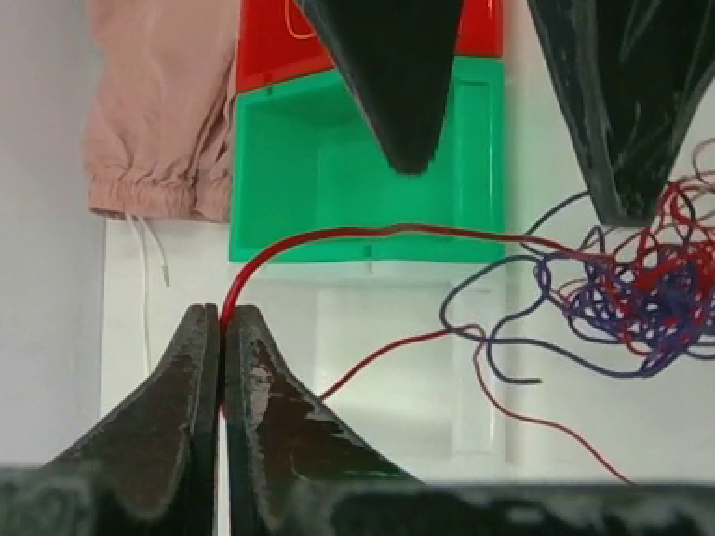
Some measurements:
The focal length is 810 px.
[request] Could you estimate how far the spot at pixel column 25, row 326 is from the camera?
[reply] About 751 mm.
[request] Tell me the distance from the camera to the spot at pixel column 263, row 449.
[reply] About 81 mm.
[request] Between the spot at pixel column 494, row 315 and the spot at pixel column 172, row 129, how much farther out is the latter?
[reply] About 188 mm.
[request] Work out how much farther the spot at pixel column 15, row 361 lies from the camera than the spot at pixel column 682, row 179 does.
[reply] About 305 mm.
